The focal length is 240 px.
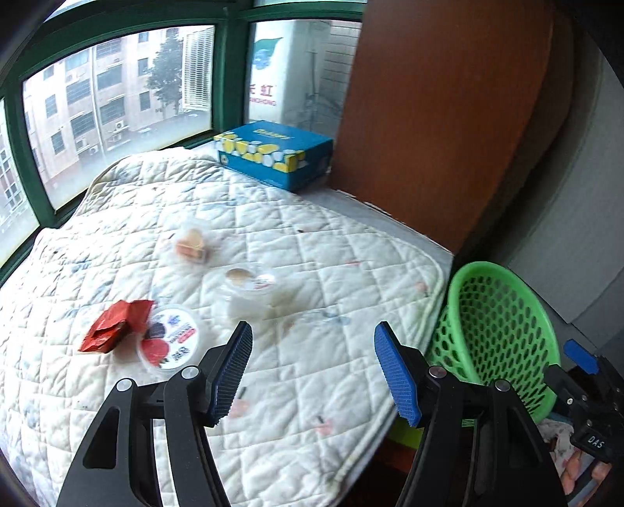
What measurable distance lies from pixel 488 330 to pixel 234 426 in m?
0.474

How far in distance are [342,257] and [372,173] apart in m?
0.184

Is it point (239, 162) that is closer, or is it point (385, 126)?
point (385, 126)

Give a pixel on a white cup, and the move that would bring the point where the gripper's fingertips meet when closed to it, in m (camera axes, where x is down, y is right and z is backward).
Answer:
[250, 289], offset (-0.010, -0.064, -0.116)

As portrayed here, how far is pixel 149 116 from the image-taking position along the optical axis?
45.4 centimetres

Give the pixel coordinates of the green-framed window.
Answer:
(117, 98)

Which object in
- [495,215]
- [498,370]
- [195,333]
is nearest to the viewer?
[195,333]

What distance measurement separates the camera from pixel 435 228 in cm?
40.1

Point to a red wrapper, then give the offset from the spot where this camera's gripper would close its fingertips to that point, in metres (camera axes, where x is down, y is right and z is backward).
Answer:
(115,326), offset (0.032, -0.215, -0.062)

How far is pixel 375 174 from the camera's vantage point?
1.351 feet

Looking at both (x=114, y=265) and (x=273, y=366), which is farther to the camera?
(x=114, y=265)

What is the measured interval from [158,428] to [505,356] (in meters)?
0.567

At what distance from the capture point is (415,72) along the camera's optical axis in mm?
252

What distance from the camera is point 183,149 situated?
0.498 meters

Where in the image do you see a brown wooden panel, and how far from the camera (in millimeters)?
[429,117], 289 millimeters

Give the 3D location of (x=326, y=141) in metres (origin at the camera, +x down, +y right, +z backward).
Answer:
(-0.262, 0.032, -0.461)

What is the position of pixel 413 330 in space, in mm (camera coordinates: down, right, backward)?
(84, 132, -282)

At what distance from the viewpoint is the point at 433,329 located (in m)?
0.306

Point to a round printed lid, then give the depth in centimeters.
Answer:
[172, 341], 22.1 centimeters

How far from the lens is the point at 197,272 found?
30.6 cm

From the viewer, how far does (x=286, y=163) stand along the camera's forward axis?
1.298 ft

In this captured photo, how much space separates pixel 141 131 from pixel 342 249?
2.067ft
